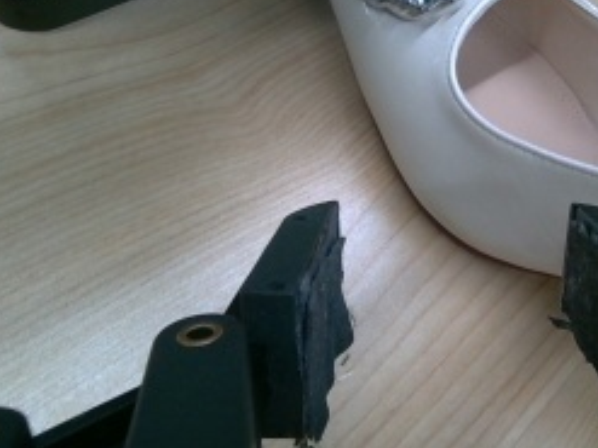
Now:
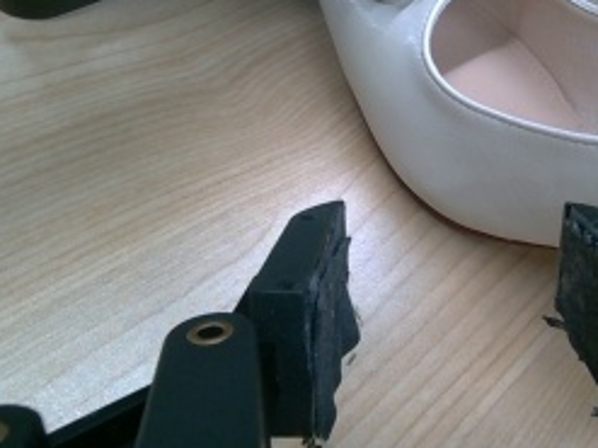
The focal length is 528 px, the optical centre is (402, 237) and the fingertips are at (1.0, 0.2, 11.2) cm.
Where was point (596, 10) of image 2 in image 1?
out of view
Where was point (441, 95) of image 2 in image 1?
[465, 119]
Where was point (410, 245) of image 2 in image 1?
[430, 273]
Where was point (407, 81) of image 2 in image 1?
[431, 104]
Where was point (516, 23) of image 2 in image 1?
[538, 37]
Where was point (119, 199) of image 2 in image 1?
[129, 228]
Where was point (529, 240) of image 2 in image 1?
[549, 272]
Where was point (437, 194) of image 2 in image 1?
[456, 219]
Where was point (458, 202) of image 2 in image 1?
[482, 231]
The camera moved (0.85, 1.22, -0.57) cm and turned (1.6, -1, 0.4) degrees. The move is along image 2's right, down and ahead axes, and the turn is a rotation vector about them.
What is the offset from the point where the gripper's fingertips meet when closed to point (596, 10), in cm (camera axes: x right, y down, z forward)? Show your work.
Match in image 1: out of view, so can't triangulate
Depth by eye: about 16.0 cm
Right of the camera = (x - centre x) * depth / focal length = (596 - 402) * 16.0 / 528 = 5.9 cm
Down from the camera = (y - centre y) * depth / focal length = (10 - 237) * 16.0 / 528 = -6.9 cm
From the fingertips = (right, down, depth) - fingertips = (5.9, -6.9, 16.0) - (1.0, 0.2, 11.2) = (4.9, -7.1, 4.8) cm
Between the fingers? no
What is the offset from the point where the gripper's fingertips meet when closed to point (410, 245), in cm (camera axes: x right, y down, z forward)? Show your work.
Match in image 1: (430, 273)
Lens distortion: small
Corrected for the turn = (430, 273) rotated by (-1.6, 1, -0.4) degrees = (440, 288)
Shift in y = 288 - 245 = 43 px
Pixels from centre = 288 - 237 = 51 px
Depth = (focal length * move down - pixels from centre * move ahead) / shift = (528 * 1.22 - 51 * (-0.57)) / 43 = (644.16 - (-29.07)) / 43 = 673.23 / 43 = 15.7 cm
Right of the camera = (x - centre x) * depth / focal length = (410 - 402) * 15.7 / 528 = 0.2 cm
Down from the camera = (y - centre y) * depth / focal length = (245 - 237) * 15.7 / 528 = 0.2 cm
From the fingertips = (right, down, depth) - fingertips = (0.2, 0.2, 15.7) - (1.0, 0.2, 11.2) = (-0.8, 0.0, 4.5) cm
Between the fingers? no
